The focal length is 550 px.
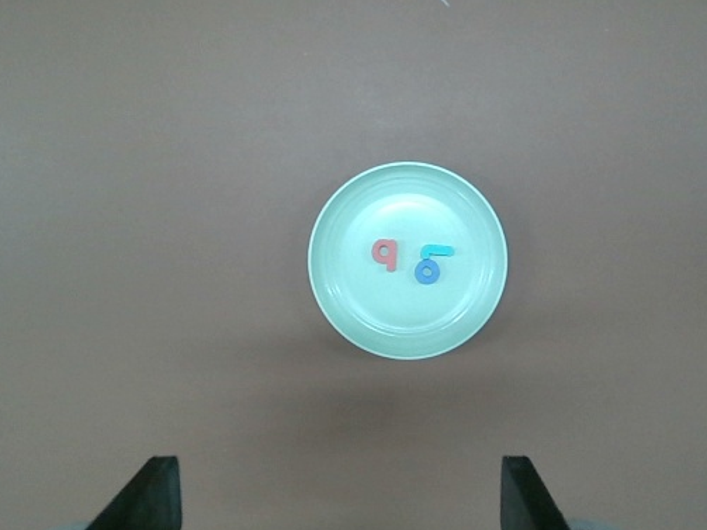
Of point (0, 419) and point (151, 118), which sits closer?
point (151, 118)

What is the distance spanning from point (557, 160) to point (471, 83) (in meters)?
0.117

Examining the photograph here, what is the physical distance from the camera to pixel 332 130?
21.86 inches

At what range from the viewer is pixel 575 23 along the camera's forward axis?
0.527 meters

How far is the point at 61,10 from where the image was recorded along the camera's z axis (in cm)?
56.2

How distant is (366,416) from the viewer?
0.583 m

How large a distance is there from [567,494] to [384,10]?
0.541 m

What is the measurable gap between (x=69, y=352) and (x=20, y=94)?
27.4cm

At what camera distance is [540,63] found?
53.4cm

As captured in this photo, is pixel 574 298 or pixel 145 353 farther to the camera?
pixel 145 353

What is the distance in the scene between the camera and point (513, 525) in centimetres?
13.5

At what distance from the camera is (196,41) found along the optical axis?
0.555m

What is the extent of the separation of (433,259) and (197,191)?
25.4 cm

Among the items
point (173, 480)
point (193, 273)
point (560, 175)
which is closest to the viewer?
point (173, 480)

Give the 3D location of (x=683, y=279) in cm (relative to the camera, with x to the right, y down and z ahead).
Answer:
(34.2, 1.5, 54.5)

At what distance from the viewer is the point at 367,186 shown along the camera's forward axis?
545 millimetres

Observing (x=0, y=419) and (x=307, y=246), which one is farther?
(x=0, y=419)

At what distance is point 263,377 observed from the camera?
587 mm

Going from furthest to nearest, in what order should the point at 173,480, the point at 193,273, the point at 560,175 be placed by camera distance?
the point at 193,273 > the point at 560,175 > the point at 173,480

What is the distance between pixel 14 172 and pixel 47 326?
0.167 m

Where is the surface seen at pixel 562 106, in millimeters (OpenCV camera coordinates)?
(211, -160, 536)

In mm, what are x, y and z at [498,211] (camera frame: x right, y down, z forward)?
(149, -55, 552)

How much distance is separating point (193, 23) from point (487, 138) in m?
0.319
